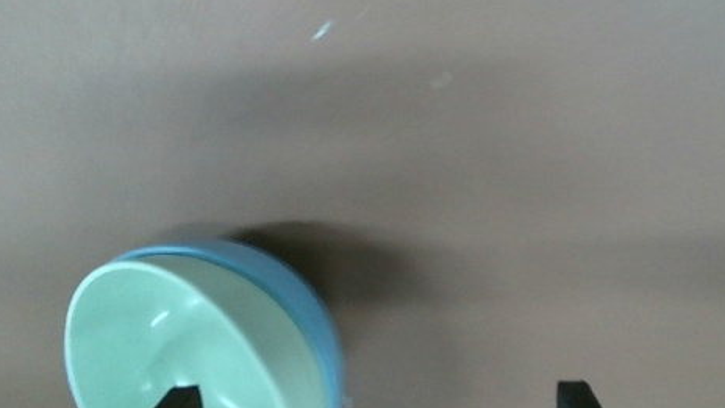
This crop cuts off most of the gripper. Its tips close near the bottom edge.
Operator: I'd like the distance from the camera to the blue bowl at [310, 313]. Report lengths in inches. Write numbers in words.
Robot: Eleven inches
